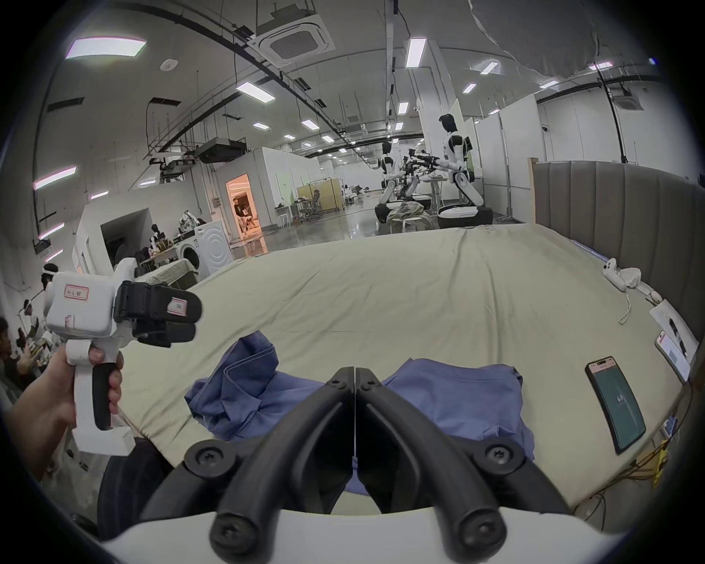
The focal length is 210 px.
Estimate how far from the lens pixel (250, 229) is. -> 7.385 metres
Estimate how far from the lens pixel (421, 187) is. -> 4.876 metres
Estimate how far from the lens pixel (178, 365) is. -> 0.364 metres
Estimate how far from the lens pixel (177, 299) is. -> 0.174 metres
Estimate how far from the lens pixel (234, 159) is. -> 6.102 metres
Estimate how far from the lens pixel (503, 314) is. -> 0.338 metres
